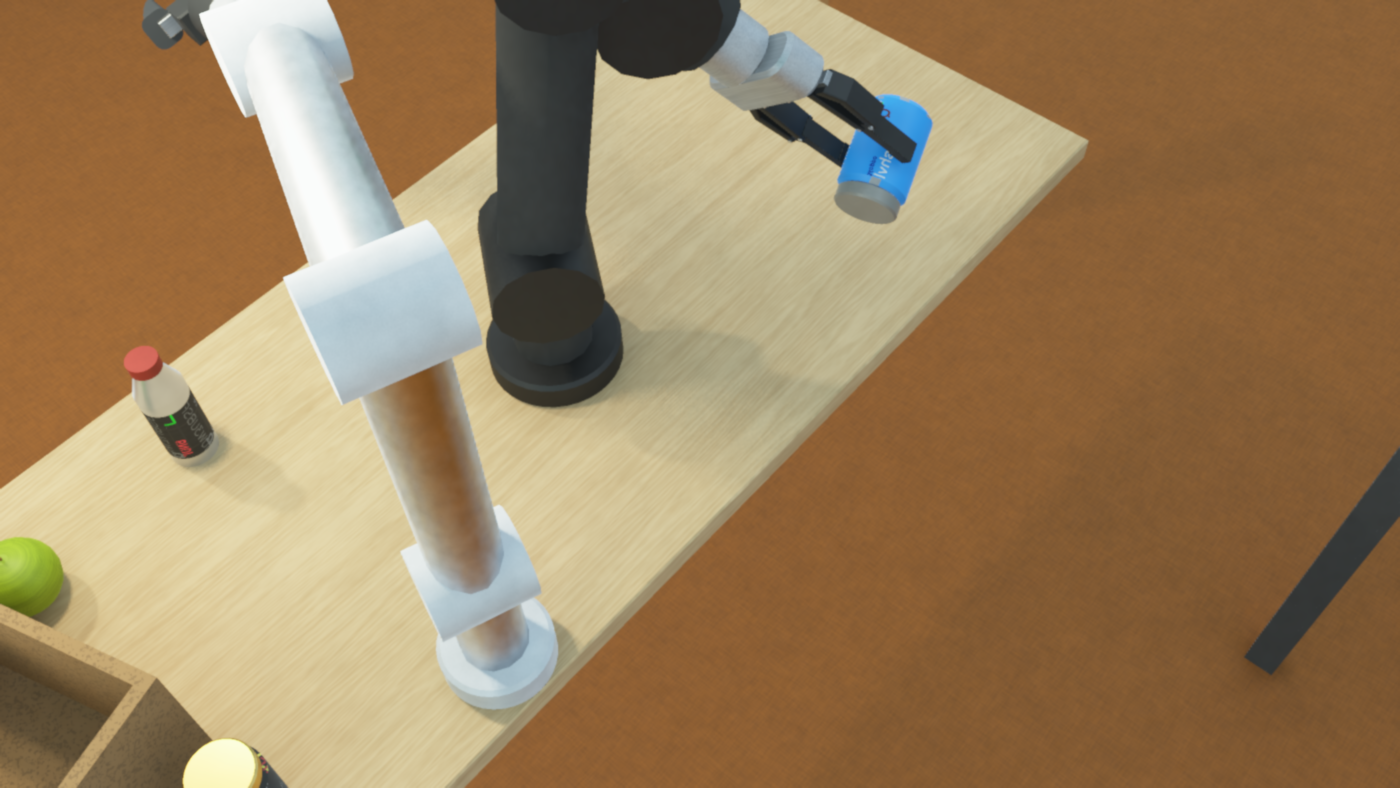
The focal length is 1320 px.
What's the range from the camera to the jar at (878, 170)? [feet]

3.9 feet

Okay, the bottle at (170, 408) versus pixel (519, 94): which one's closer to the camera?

Pixel (519, 94)

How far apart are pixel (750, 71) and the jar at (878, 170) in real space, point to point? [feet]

0.5 feet

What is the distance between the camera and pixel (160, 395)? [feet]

3.9 feet

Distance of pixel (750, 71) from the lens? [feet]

3.6 feet

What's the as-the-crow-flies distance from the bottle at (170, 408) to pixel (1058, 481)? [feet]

5.2 feet

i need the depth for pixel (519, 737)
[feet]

6.8 feet

